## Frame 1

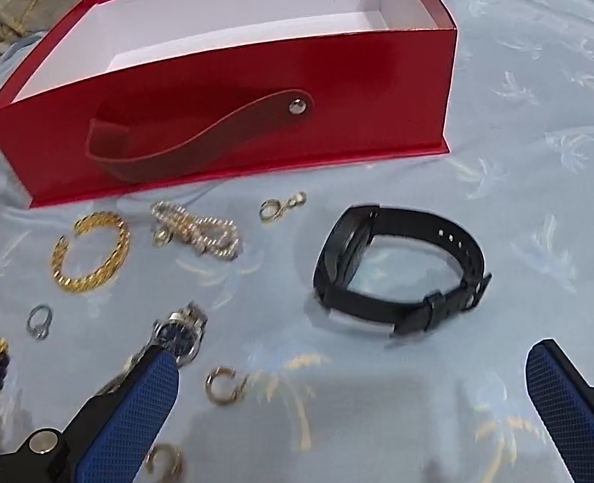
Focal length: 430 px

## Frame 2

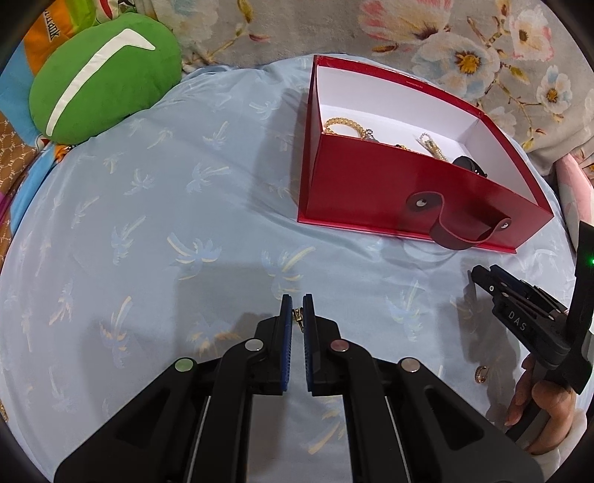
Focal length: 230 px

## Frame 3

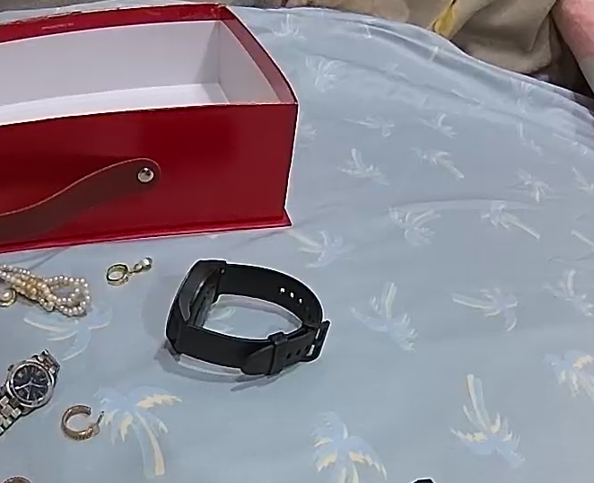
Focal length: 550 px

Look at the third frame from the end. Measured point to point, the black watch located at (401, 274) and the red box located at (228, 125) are 128 mm apart.
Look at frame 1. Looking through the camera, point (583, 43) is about 368 mm away.
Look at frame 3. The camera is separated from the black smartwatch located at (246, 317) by 314 mm.
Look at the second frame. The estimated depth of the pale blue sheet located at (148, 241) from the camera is 177 mm.
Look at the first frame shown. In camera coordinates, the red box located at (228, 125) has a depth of 240 mm.
